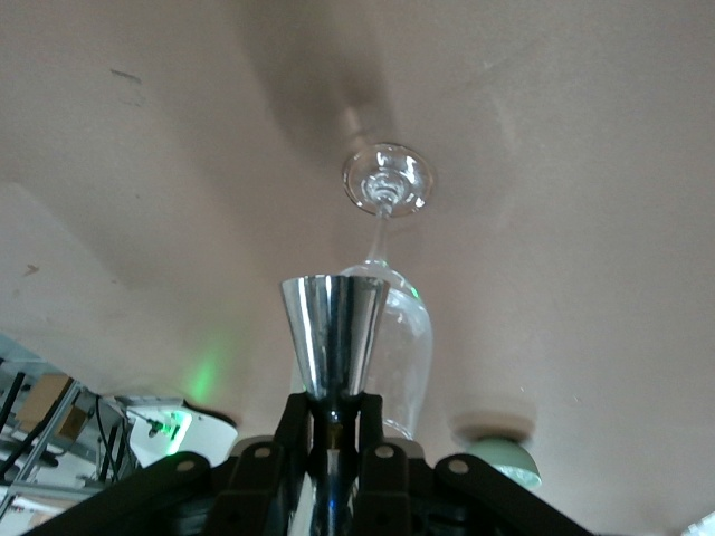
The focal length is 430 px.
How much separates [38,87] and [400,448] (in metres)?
0.36

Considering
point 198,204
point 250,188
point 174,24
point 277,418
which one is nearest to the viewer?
point 174,24

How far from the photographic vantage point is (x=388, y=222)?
0.37 meters

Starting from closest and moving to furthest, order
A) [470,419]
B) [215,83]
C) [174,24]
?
[174,24]
[215,83]
[470,419]

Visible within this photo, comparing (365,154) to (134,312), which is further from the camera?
(134,312)

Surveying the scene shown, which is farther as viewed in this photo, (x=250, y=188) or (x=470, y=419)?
(x=470, y=419)

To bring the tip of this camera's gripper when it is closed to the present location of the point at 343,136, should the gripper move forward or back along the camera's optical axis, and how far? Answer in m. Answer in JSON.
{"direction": "forward", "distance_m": 0.145}

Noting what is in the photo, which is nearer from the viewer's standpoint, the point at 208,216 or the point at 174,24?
the point at 174,24

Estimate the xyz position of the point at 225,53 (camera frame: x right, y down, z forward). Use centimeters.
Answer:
(-8.6, -13.9, 27.2)

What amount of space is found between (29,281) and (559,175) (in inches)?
23.62

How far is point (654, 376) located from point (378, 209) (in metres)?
0.40

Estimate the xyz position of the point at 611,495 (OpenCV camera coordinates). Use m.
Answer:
(0.523, 0.465, 0.896)

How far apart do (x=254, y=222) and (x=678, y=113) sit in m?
0.32

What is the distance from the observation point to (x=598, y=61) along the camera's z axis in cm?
24.6

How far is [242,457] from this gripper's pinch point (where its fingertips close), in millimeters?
54

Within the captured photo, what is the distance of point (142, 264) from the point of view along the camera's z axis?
1.535 feet

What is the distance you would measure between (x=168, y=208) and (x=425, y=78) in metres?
0.26

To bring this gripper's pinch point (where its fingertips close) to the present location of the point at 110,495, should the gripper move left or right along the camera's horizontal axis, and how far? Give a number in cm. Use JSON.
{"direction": "left", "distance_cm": 4.7}

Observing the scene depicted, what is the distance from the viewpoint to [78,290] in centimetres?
53.2

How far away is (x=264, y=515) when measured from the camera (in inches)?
3.40

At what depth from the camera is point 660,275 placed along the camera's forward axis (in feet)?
1.22

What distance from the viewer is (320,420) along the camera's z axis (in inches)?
5.77

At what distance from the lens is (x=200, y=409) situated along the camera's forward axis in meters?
0.82

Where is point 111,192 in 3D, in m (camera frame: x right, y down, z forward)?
(-0.224, -0.072, 0.385)

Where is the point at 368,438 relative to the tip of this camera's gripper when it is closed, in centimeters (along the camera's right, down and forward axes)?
(1.2, -1.3, -3.5)

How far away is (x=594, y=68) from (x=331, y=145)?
17.3cm

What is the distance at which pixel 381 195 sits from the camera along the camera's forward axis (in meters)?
0.34
